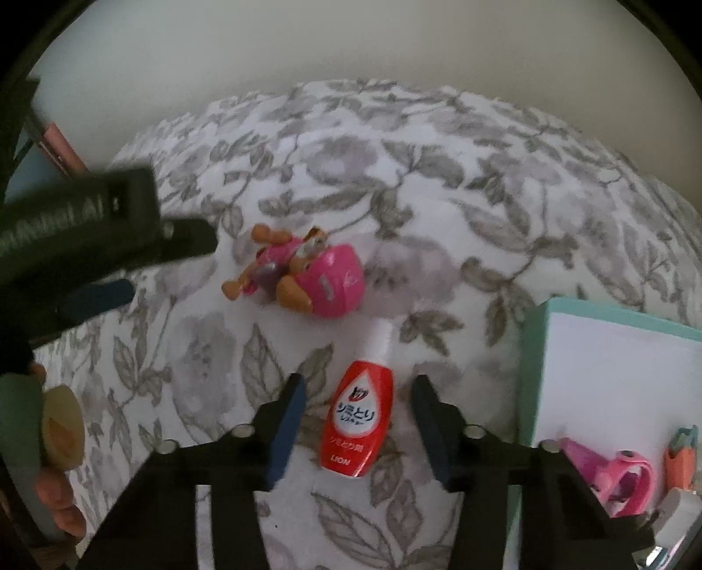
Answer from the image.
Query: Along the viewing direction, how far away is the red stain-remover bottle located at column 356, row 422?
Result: 10.5 cm
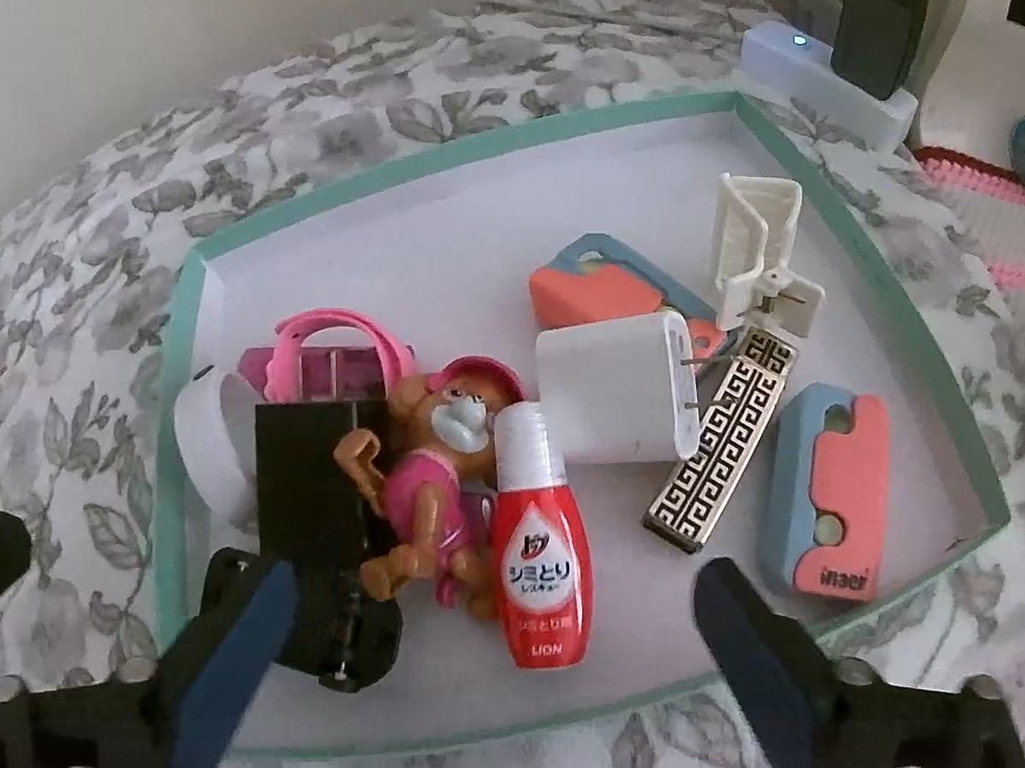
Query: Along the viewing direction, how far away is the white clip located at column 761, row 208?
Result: 15.0 cm
